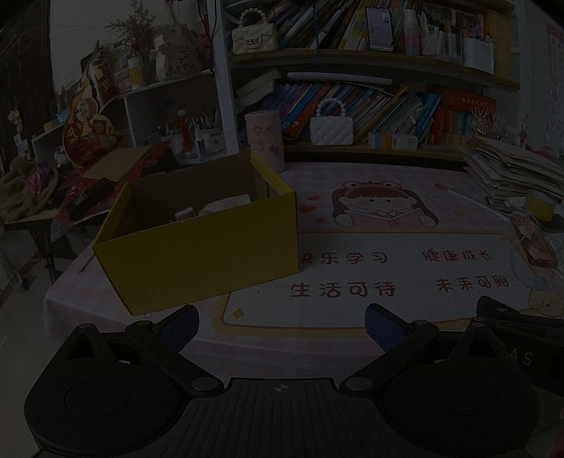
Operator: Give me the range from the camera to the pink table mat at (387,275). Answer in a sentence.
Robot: From the viewpoint of this photo, the pink table mat at (387,275) is 33.9 cm away.
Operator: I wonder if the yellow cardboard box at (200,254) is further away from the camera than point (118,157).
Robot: No.
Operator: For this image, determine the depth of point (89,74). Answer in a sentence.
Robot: Measured from the camera, point (89,74) is 62.8 cm away.
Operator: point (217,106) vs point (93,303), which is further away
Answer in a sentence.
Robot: Of point (217,106) and point (93,303), the more remote from the camera is point (217,106).
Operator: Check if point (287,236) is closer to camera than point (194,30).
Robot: Yes.
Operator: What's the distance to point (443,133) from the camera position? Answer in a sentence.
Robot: The camera sees point (443,133) at a depth of 72.4 cm.
